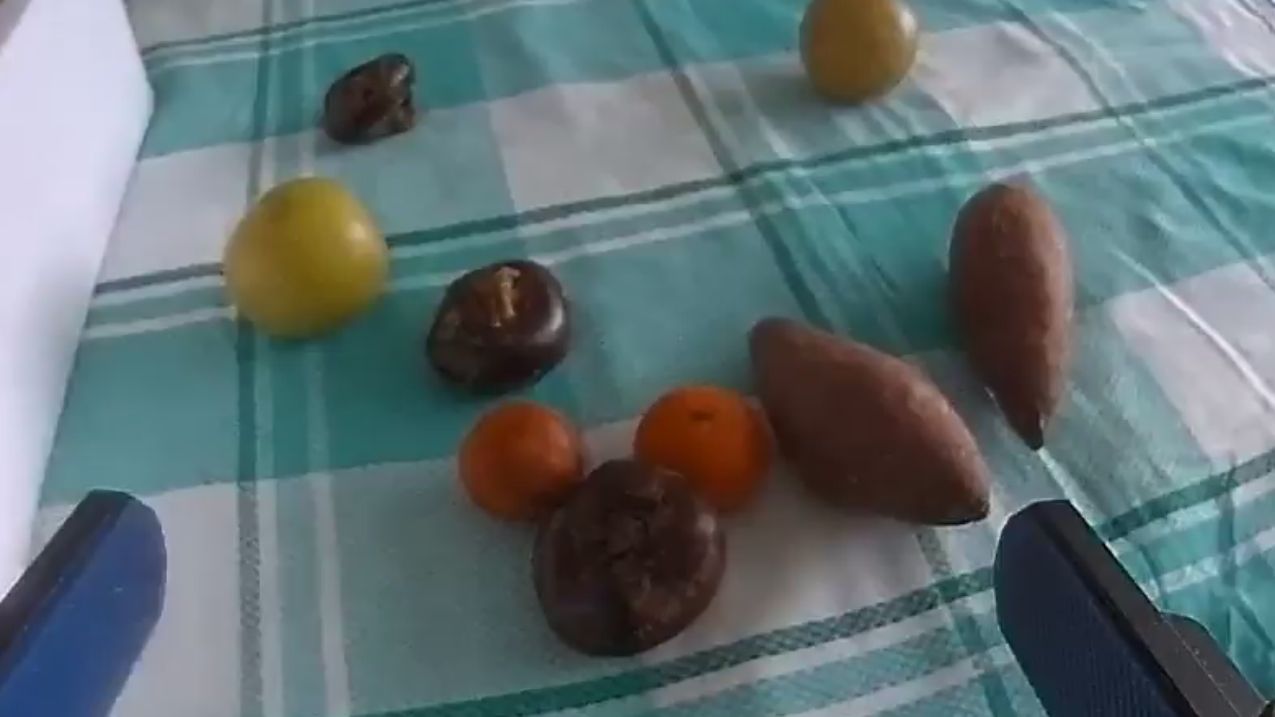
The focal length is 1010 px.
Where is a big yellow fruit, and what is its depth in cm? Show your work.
Position in the image: (301, 257)
Endpoints: (236, 307), (368, 214)
Apparent size = sqrt((368 - 236)^2 + (307 - 214)^2) = 161 px
Real size: about 5.2 cm
Depth = focal length * real size / apparent size = 1010 * 5.2 / 161 = 32.6 cm
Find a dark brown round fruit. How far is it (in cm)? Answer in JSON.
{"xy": [373, 102], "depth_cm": 38.9}
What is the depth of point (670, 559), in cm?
22.6
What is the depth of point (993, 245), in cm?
28.8
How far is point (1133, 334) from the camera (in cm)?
29.9
